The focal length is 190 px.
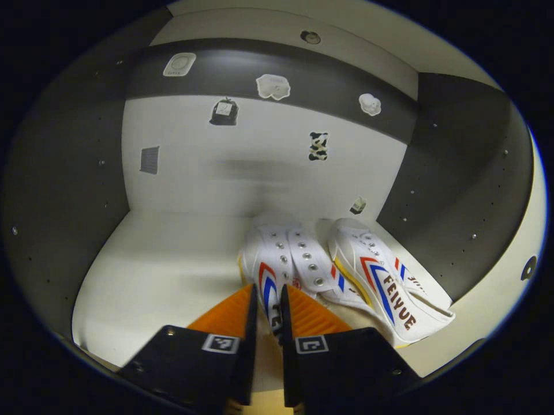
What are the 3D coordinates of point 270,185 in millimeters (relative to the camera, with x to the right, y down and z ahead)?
(-9, -38, 276)

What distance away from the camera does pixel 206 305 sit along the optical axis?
0.139 meters

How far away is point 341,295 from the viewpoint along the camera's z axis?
0.138 meters

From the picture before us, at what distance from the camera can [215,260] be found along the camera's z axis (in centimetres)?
19.6

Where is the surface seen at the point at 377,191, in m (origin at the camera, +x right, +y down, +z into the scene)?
(0.201, -0.038, 0.329)

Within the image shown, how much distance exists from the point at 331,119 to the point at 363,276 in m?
0.238

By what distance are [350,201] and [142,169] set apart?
359 mm

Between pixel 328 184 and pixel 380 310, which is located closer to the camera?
pixel 380 310

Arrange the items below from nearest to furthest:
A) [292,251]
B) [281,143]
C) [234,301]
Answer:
1. [234,301]
2. [292,251]
3. [281,143]

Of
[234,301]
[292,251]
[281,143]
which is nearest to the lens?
[234,301]

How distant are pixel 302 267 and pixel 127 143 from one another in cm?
29.3

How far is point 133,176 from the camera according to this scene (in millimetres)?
215

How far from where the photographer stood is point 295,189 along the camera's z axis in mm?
289

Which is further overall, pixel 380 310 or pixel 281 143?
pixel 281 143

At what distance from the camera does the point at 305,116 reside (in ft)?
0.741

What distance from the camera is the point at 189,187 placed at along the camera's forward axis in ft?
0.819

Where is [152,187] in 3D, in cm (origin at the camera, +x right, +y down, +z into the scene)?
(-18.9, -3.6, 23.4)

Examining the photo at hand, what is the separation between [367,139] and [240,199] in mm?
237

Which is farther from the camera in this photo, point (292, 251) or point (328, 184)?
point (328, 184)

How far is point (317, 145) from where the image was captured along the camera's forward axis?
254 mm

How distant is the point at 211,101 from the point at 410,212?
38.9 centimetres

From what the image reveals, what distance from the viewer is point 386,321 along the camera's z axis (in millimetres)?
108

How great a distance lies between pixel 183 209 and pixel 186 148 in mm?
110
